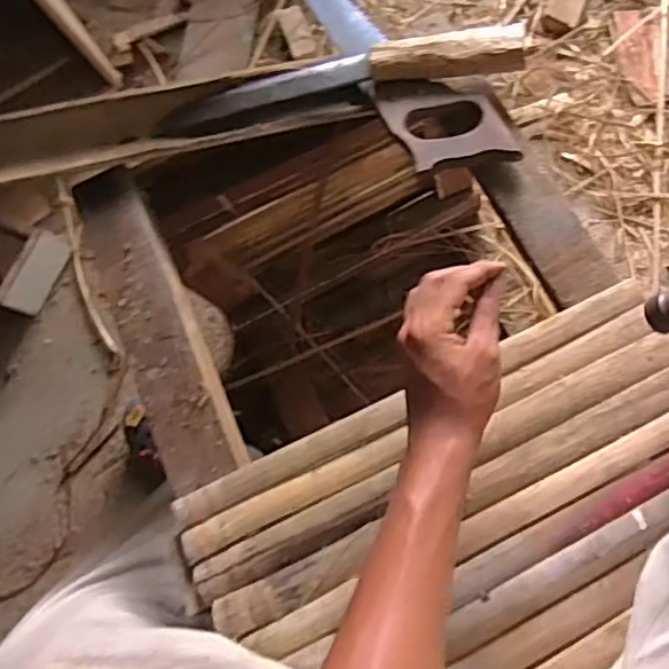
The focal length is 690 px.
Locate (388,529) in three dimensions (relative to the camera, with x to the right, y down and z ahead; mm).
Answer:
(36, 114, 437)

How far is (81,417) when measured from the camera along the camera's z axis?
3.872ft

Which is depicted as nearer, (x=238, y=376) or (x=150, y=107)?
(x=150, y=107)

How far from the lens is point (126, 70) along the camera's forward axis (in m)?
1.255

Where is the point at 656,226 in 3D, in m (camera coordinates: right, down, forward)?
(0.517, -0.171, 1.023)

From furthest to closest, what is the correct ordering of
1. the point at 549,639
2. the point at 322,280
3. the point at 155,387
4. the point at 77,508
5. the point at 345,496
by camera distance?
the point at 77,508 > the point at 322,280 > the point at 155,387 > the point at 345,496 > the point at 549,639

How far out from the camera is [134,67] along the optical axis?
49.24 inches

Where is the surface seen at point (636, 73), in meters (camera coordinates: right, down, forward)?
(0.532, -0.459, 1.093)

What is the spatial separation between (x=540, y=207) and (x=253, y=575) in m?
0.381

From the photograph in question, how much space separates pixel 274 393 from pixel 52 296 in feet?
1.430

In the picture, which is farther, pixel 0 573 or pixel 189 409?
pixel 0 573

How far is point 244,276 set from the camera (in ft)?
3.167

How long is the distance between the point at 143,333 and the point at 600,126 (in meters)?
0.825

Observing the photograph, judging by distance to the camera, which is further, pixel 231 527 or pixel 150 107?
pixel 150 107

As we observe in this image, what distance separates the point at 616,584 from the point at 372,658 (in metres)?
0.221

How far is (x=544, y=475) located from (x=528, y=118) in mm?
743

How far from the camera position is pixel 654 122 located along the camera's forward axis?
3.506ft

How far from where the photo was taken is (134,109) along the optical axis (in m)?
0.687

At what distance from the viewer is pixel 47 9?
1.060 meters

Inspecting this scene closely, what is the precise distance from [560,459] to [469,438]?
132mm

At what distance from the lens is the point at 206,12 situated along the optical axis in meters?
1.234

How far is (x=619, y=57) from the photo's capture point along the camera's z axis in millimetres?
1107

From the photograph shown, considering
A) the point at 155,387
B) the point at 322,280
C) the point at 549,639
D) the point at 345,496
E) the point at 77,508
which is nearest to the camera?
the point at 549,639
